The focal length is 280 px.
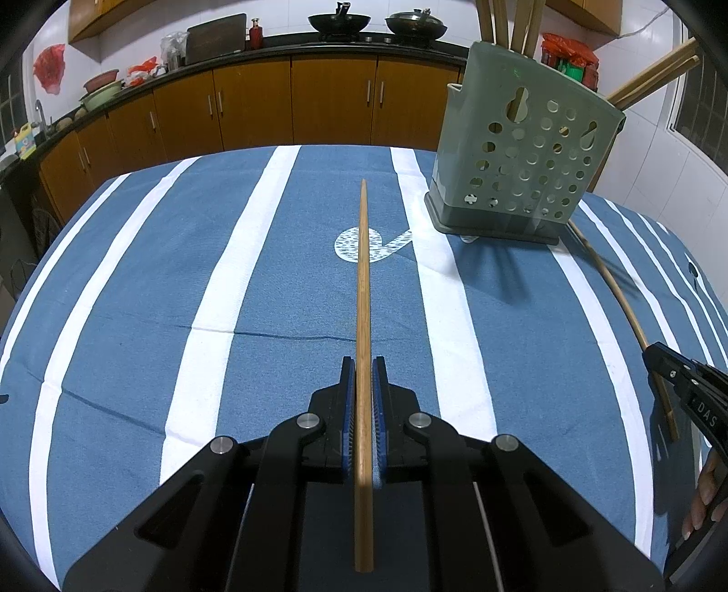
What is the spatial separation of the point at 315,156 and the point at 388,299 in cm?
19.9

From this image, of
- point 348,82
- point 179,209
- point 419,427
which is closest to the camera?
point 419,427

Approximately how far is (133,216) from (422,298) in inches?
10.92

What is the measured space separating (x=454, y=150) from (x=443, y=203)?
4.2cm

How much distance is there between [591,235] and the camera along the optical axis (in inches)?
9.41

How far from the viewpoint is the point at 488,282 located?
0.17 m

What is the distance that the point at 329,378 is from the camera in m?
0.13

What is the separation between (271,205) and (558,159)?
8.91 inches

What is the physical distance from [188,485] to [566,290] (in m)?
0.24

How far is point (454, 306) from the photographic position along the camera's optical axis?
160mm

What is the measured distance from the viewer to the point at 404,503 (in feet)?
0.30

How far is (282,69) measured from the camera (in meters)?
0.90

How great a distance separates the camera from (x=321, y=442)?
71 millimetres

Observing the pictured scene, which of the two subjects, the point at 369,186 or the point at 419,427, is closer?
the point at 419,427

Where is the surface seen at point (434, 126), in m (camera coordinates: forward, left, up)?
(1.164, -0.351, 0.824)

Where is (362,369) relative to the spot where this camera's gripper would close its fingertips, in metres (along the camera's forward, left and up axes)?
(-0.013, 0.000, 0.003)

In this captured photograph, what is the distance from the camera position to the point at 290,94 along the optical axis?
1007 millimetres

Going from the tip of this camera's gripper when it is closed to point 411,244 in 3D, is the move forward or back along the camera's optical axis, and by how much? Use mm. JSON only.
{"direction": "forward", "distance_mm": 61}

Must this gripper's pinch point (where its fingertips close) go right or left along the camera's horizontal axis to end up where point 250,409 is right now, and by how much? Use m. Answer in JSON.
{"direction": "left", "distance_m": 0.051}

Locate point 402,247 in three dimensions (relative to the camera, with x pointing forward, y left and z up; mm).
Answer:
(189, -27, 32)

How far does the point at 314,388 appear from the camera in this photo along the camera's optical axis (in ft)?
0.41

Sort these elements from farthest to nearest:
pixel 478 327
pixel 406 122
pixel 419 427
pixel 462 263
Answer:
1. pixel 406 122
2. pixel 462 263
3. pixel 478 327
4. pixel 419 427

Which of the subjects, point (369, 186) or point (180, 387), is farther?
point (369, 186)

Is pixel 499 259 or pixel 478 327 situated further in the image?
pixel 499 259

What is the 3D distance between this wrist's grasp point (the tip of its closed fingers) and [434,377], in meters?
0.04

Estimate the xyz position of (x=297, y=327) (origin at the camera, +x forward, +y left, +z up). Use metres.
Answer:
(0.144, 0.034, -0.017)

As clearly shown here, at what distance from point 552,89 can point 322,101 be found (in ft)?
4.10
